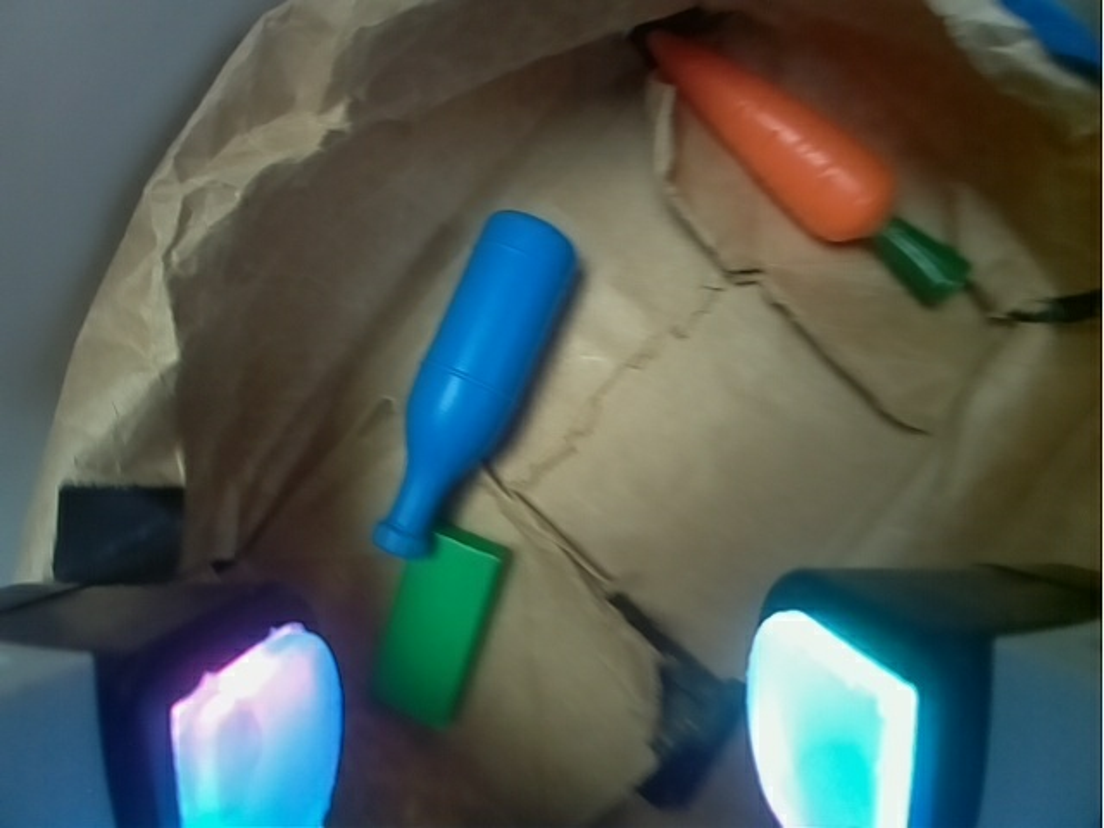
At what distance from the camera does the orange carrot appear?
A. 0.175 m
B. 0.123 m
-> A. 0.175 m
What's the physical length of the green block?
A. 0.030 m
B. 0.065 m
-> B. 0.065 m
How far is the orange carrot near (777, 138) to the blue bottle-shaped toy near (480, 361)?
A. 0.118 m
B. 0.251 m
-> A. 0.118 m
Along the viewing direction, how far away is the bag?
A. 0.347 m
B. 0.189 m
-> B. 0.189 m
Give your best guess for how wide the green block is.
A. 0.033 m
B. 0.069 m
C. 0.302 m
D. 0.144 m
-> A. 0.033 m
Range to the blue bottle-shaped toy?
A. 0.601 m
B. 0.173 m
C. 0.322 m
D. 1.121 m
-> B. 0.173 m
